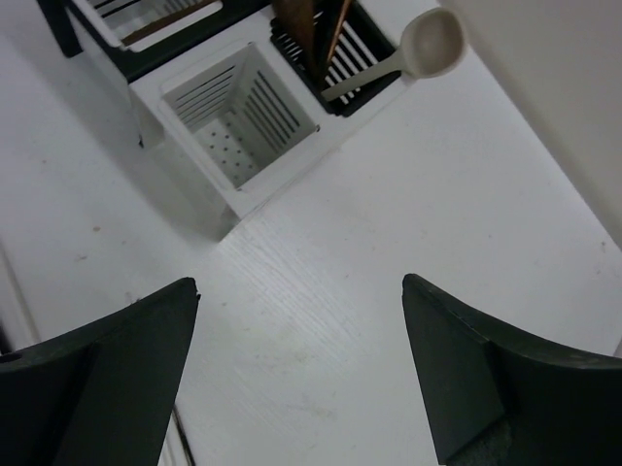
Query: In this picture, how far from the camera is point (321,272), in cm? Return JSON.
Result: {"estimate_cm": 39.6}
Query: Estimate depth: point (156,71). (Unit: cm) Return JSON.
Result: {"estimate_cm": 23.6}
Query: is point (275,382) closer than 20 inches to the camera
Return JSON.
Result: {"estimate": true}
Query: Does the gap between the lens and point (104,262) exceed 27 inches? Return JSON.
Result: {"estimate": false}
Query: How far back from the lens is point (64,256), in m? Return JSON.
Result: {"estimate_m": 0.319}
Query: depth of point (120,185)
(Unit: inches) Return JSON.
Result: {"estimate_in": 13.4}
